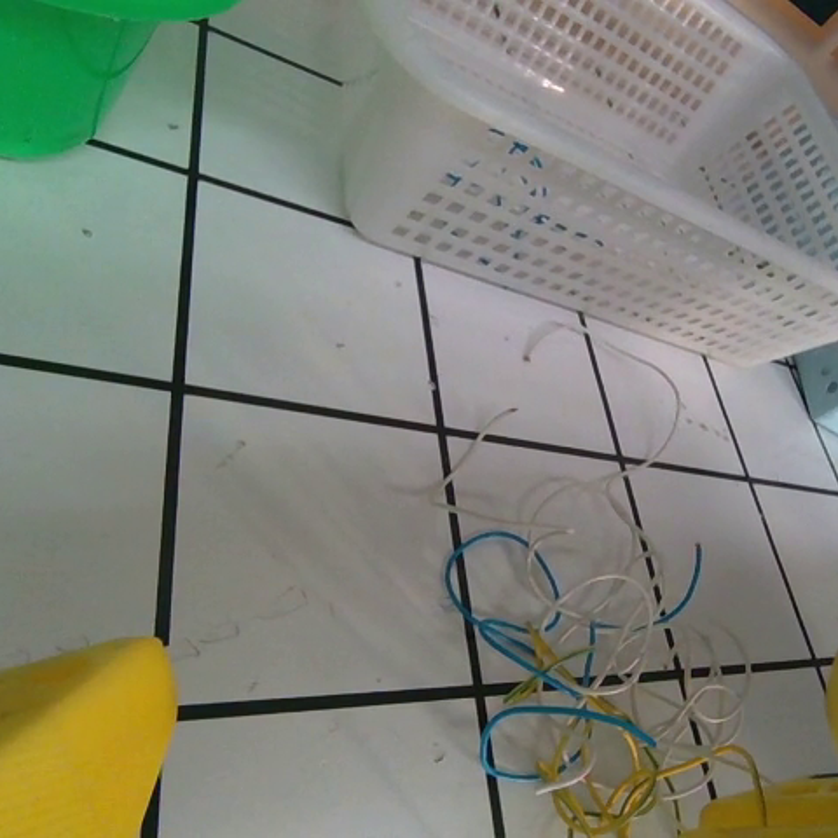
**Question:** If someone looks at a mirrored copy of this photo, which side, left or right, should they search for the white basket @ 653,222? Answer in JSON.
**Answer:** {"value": "left"}

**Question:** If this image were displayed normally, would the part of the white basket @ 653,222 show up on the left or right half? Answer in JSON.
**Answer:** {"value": "right"}

